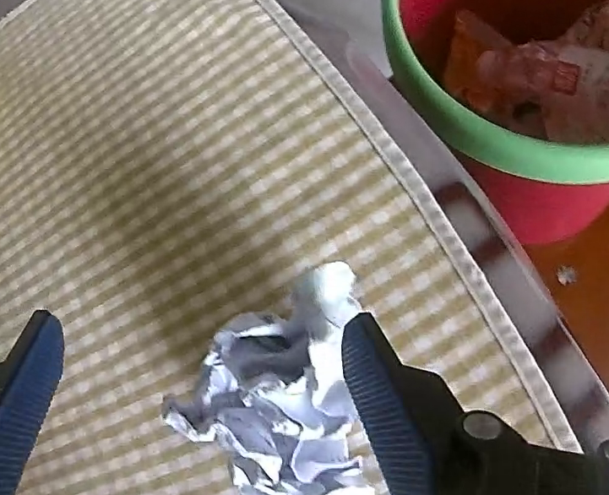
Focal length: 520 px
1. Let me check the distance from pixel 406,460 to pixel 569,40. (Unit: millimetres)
418 millimetres
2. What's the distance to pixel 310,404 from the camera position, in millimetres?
142 millimetres
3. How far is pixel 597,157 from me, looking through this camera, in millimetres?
250 millimetres
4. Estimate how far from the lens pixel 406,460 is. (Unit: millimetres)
83 millimetres
